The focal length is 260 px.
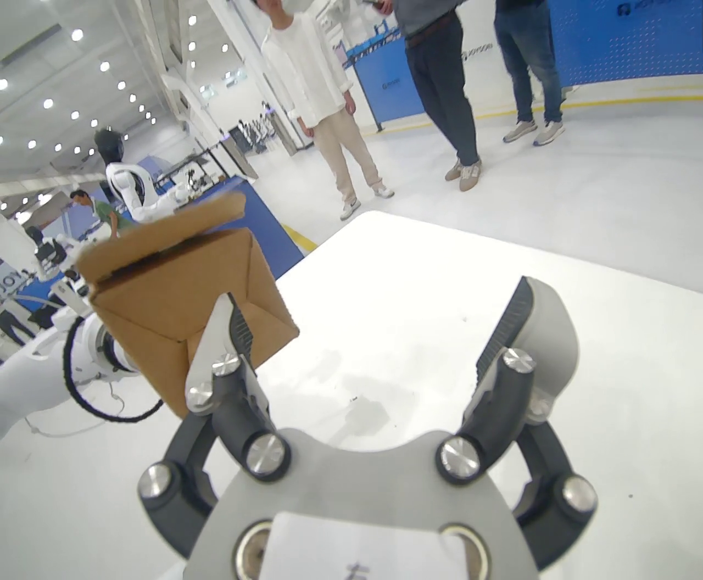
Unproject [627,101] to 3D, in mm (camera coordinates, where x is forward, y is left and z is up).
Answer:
(1918, -2145, 1372)

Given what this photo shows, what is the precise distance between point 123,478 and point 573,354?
1972 millimetres

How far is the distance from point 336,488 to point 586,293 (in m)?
0.446

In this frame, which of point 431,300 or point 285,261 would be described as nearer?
point 431,300

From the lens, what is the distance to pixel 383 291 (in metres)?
0.540

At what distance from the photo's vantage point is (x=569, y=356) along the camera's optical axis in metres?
0.072

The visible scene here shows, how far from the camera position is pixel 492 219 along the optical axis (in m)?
1.615

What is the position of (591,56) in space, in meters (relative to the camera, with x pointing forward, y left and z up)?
(1.971, -1.906, 1.777)

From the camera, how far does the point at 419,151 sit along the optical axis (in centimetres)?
311.7

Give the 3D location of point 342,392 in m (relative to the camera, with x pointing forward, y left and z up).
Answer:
(0.407, 0.021, -0.185)

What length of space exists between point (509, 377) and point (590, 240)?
5.087 ft

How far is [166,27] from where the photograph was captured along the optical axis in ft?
14.901

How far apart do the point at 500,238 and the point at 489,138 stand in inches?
62.88

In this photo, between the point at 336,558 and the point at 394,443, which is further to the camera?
the point at 394,443

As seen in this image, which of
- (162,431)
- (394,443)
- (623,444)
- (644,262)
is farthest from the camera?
(162,431)

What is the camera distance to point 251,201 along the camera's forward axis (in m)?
1.470

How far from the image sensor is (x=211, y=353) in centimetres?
8.6

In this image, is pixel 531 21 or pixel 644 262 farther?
pixel 531 21

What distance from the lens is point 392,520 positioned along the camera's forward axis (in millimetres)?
47

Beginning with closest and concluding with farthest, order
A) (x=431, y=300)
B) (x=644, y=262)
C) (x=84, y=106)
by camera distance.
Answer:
(x=431, y=300)
(x=644, y=262)
(x=84, y=106)

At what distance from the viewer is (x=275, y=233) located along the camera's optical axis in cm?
163.0

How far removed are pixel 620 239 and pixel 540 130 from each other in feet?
4.986

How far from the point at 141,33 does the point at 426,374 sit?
738.6 cm
